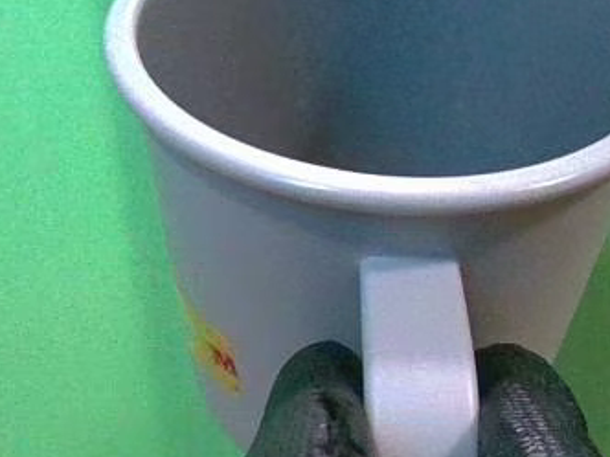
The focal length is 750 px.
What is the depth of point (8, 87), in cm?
23.2
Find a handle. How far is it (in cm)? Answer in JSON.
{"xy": [416, 331], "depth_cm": 8.0}
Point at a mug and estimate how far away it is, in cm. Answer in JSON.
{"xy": [399, 109], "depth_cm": 16.8}
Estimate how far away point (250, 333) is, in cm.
11.4
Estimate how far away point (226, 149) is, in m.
0.087
